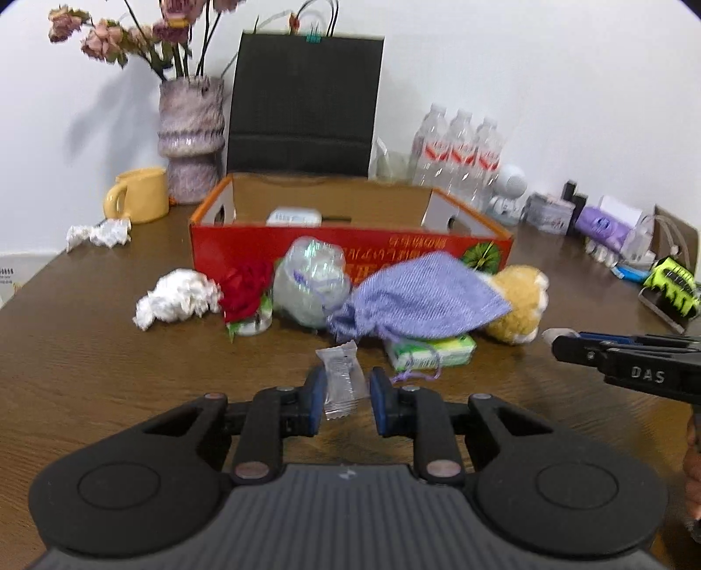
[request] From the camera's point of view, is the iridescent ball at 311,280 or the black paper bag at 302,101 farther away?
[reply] black paper bag
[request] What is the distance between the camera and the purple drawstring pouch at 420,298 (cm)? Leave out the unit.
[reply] 24.1
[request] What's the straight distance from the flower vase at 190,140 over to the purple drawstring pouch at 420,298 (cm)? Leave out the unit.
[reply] 49.5
